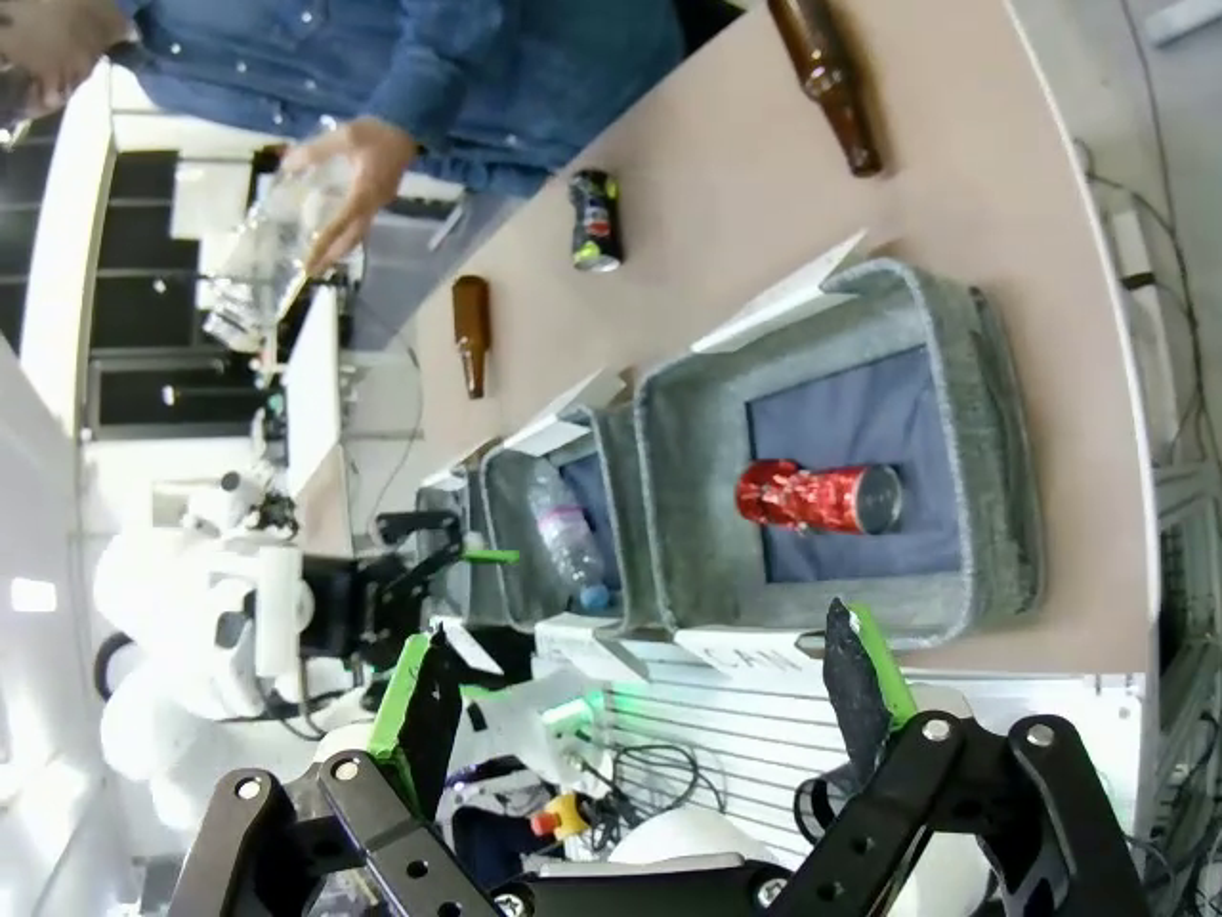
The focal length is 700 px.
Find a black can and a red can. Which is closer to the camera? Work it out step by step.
Black can: pixel (596, 214), depth ~ 73.5 cm
Red can: pixel (820, 493), depth ~ 48.4 cm
Compare the depths: 48.4 < 73.5
Closer: red can
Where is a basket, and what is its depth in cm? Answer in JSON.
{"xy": [1003, 461], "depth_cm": 36.4}
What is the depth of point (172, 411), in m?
5.221
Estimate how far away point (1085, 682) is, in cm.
44.1
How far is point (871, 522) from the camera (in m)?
0.469
